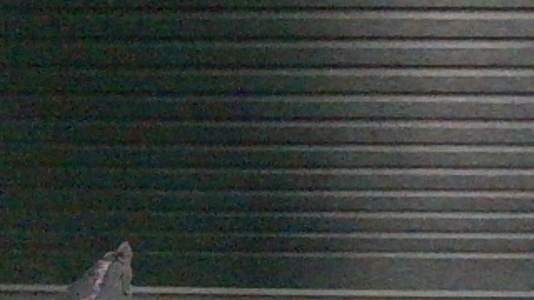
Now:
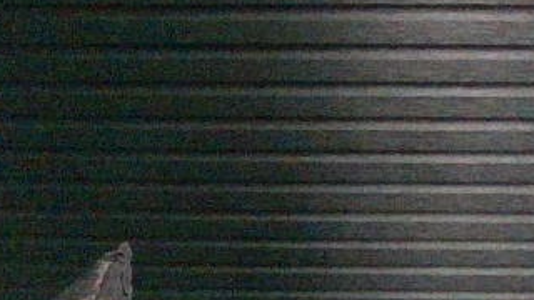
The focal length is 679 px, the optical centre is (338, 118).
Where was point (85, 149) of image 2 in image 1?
[153, 55]
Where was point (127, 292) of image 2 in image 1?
on the gripper
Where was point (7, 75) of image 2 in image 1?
out of view
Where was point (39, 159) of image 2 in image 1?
[116, 63]
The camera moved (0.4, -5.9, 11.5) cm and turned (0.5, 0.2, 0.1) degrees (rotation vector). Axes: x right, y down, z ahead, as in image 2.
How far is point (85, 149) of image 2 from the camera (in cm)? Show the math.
In image 1: (153, 55)
Lens distortion: small
Corrected for the turn = (153, 55) rotated by (-0.5, -0.2, -0.1) degrees = (150, 61)
Parallax in y = 61 - 149 = -88 px
Pixels from centre = 61 - 118 = -57 px
Depth = (focal length · move down - pixels from centre · move ahead) / parallax = (679 · (-5.9) - (-57) · 11.5) / (-88) = (-4006.1 - (-655.5)) / (-88) = -3350.6 / (-88) = 38.1 cm
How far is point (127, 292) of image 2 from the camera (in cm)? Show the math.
In image 1: it moves with the camera, so can't triangulate
Depth ≈ 10.0 cm
